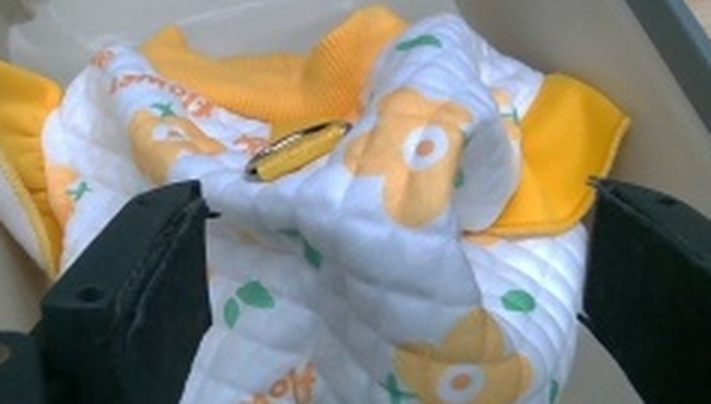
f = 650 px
| depth at the quilted white cloth at column 371, row 324 (mm) | 127 |
| the surface at column 120, row 112 distance from viewpoint (mm) | 177 |
| the surface at column 118, row 130 camera distance (mm) | 183 |
| depth reading for the surface at column 118, row 324 (mm) | 68 |
| the surface at column 70, row 321 range from camera (mm) | 66 |
